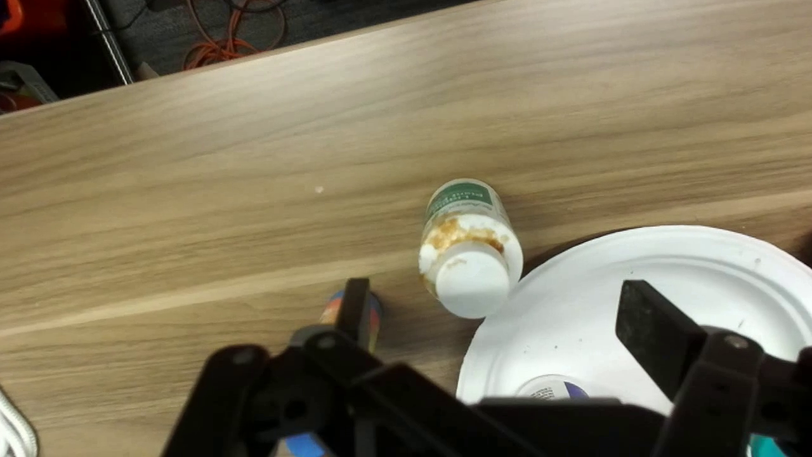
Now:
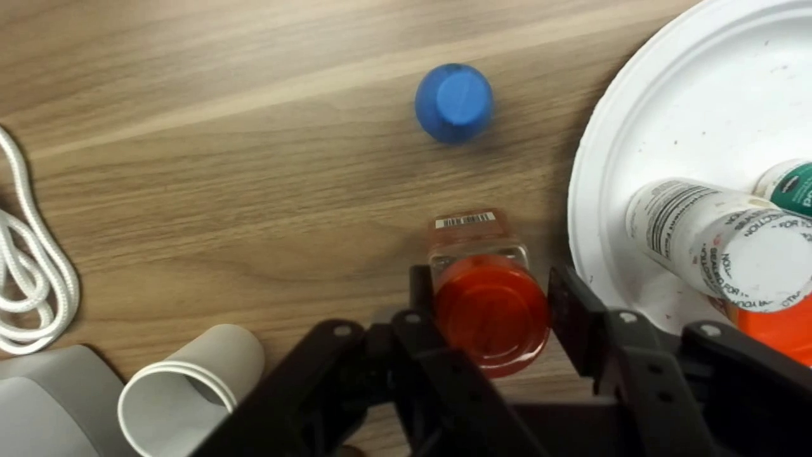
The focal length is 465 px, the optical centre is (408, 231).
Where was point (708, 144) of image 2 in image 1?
[585, 348]
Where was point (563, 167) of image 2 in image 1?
[458, 362]
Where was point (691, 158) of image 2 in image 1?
[571, 359]
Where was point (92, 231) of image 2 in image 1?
[44, 396]
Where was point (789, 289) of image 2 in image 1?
out of view
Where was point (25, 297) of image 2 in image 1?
out of view
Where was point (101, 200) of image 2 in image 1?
[50, 372]
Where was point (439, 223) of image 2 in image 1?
hidden
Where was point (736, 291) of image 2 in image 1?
out of view
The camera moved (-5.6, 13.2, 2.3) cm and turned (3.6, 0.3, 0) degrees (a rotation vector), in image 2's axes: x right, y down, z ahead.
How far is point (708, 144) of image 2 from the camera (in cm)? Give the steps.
Same point in image 1: (585, 348)
Lens distortion: small
With the camera's turn undone = (585, 348) rotated by (-3.6, -0.3, 0) degrees = (585, 379)
Disparity in y = 379 − 144 = 235 px
Pixels from centre = 379 − 231 = 148 px
Depth = (focal length × move down − pixels from centre × move ahead) ÷ disparity = (465 × 13.2 − 148 × 2.3) ÷ 235 = (6138 − 340.4) ÷ 235 = 5797.6 ÷ 235 = 24.7 cm
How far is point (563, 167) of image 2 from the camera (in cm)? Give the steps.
Same point in image 1: (458, 362)
Lens distortion: small
With the camera's turn undone = (458, 362) rotated by (-3.6, -0.3, 0) degrees = (457, 394)
Disparity in y = 394 − 167 = 227 px
Pixels from centre = 394 − 231 = 163 px
Depth = (focal length × move down − pixels from centre × move ahead) ÷ disparity = (465 × 13.2 − 163 × 2.3) ÷ 227 = (6138 − 374.9) ÷ 227 = 5763.1 ÷ 227 = 25.4 cm
